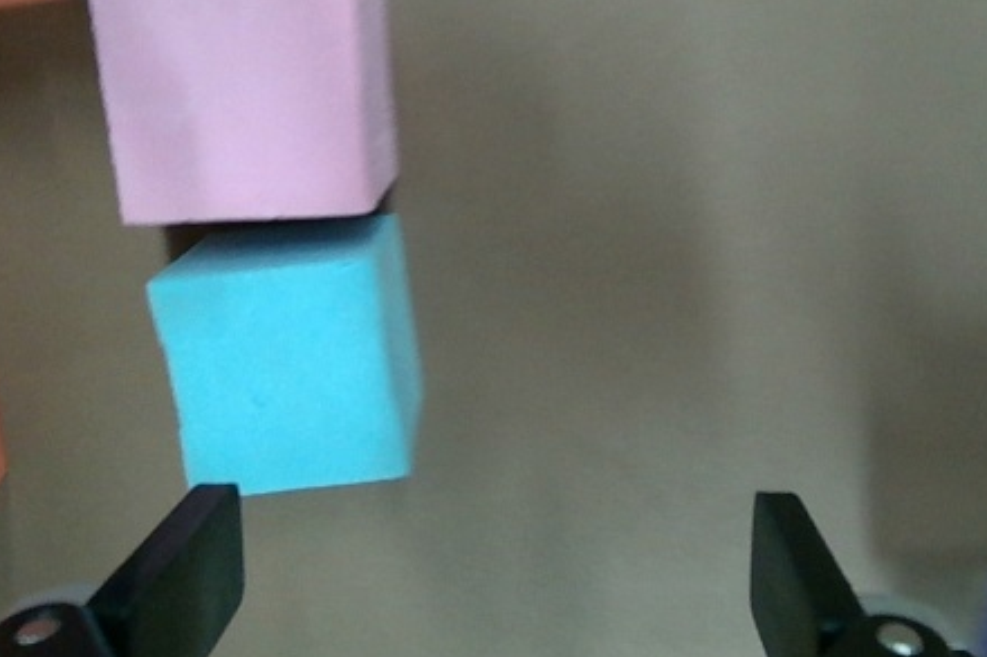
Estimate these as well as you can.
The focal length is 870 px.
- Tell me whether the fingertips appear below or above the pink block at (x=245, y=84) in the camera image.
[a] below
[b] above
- a
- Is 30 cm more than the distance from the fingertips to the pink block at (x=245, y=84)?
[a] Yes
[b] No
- a
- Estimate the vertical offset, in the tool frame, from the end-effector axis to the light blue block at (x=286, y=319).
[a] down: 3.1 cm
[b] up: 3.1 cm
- b
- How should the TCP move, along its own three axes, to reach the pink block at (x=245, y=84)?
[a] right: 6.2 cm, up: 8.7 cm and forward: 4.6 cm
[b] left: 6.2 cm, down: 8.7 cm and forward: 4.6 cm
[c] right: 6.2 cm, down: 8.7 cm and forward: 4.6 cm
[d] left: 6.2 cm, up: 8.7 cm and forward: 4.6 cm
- d
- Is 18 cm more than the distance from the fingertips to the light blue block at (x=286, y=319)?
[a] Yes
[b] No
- a
